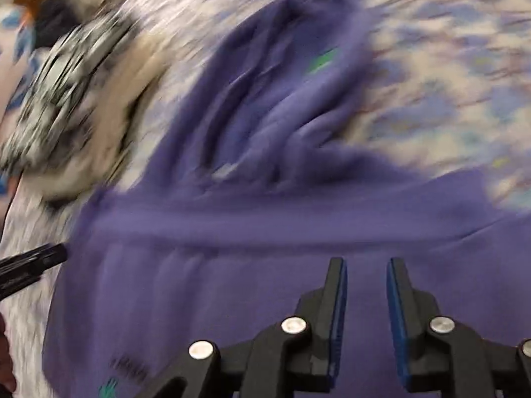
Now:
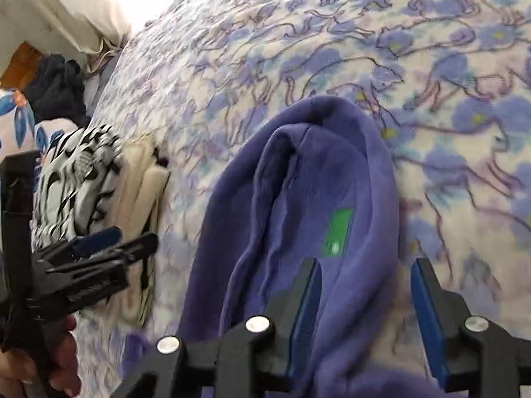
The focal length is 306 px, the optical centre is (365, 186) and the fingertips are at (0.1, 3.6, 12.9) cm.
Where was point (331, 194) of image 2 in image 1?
[320, 44]
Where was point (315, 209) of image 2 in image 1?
[306, 52]
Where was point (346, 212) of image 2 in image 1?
[330, 51]
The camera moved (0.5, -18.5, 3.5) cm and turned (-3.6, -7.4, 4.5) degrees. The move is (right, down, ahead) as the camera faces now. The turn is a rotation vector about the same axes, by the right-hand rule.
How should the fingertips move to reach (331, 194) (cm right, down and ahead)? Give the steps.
Match in image 1: (320, 44)
Lens distortion: too large to triangulate
Depth ≈ 27.3 cm
Right of the camera = (x - centre x) · depth / focal length = (331 - 365) · 27.3 / 306 = -3.0 cm
Down from the camera = (y - centre y) · depth / focal length = (194 - 186) · 27.3 / 306 = 0.7 cm
Offset = (right, down, depth) - fingertips = (-3.0, 0.7, 27.3) - (0.1, 3.6, 12.9) = (-3.1, -2.9, 14.4) cm
Would the fingertips close on that exact spot? no
